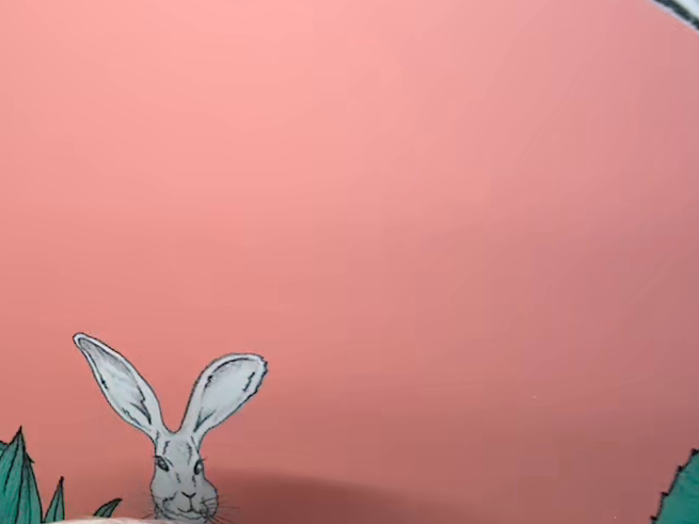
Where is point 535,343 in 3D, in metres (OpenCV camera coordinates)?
(0.112, 0.053, 0.543)

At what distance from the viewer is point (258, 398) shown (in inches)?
23.10

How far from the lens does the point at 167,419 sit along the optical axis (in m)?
0.606

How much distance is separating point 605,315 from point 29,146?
0.405 metres

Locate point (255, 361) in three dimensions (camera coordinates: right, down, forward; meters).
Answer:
(-0.075, 0.074, 0.572)

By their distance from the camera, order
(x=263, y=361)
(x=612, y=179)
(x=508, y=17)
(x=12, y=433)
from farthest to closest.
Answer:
(x=12, y=433) → (x=263, y=361) → (x=612, y=179) → (x=508, y=17)

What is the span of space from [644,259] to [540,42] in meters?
0.139

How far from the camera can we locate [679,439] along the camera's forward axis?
560 mm

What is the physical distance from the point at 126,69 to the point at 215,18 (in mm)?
69

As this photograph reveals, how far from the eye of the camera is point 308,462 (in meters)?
0.606

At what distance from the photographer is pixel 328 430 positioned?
1.945 feet

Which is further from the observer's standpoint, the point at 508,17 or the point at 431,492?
the point at 431,492

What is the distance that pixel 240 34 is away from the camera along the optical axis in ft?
1.549

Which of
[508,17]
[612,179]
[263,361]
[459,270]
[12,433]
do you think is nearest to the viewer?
[508,17]

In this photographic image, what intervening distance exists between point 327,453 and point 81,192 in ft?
0.909

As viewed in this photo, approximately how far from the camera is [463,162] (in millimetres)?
498

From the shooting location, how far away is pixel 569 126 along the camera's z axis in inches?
19.05

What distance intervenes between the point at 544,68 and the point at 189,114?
0.209 m

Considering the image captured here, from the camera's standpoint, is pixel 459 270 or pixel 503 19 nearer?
pixel 503 19

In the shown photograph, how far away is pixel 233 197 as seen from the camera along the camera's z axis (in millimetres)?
519

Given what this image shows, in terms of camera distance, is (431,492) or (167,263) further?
(431,492)

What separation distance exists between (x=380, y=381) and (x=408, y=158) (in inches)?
6.32

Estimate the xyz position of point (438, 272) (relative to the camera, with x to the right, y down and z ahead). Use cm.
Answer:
(5.1, 0.9, 52.9)
